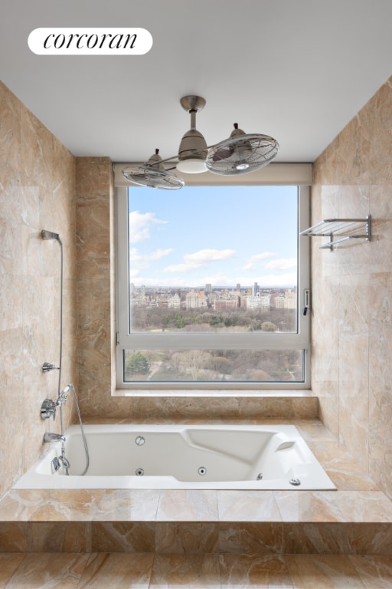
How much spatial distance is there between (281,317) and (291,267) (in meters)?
0.40

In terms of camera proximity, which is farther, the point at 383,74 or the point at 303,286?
the point at 303,286

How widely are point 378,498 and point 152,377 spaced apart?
1.69 meters

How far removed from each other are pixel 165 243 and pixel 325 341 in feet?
4.52

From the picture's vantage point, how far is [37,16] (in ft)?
4.20

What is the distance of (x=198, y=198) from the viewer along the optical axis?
2844 millimetres

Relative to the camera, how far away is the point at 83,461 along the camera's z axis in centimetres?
237

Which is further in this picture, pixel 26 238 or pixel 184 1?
pixel 26 238

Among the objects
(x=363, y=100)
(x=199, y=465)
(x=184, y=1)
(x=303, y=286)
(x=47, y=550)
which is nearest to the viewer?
(x=184, y=1)

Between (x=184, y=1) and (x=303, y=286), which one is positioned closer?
(x=184, y=1)

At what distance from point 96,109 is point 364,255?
1583 millimetres

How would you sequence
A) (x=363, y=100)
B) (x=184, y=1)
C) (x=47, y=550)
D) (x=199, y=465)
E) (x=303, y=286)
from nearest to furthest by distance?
1. (x=184, y=1)
2. (x=47, y=550)
3. (x=363, y=100)
4. (x=199, y=465)
5. (x=303, y=286)

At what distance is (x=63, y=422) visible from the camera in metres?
2.41

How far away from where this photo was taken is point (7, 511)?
1601 millimetres

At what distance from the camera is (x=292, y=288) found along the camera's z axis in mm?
2857

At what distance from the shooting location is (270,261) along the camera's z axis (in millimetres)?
2852

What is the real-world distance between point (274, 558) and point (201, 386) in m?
1.40

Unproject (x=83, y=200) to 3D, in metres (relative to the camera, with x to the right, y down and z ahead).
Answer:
(-0.81, -0.68, 2.66)

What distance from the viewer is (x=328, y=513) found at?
5.18 ft

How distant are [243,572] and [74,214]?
7.55 feet

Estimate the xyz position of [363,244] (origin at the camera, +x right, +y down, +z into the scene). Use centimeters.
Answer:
(86, -26, 189)

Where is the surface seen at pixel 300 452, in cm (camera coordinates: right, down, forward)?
(60, 90, 211)

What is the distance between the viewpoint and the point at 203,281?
2.86 meters
